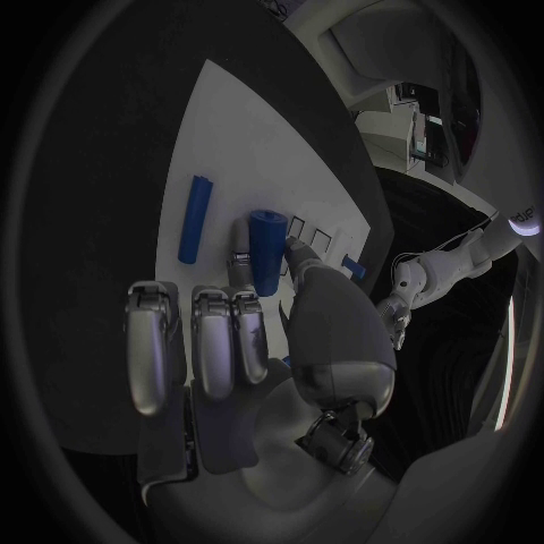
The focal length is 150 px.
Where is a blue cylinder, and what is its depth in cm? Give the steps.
Pixel: (266, 229)
Endpoints: (251, 253), (282, 253)
Size in the image = 282 − 251 = 31 px
Real size ≈ 2.5 cm
Depth = focal length × real size ÷ size in the image = 150 × 2.5 ÷ 31 = 12.1 cm
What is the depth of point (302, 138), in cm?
13.2
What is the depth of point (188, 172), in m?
0.091
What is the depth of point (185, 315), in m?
0.131
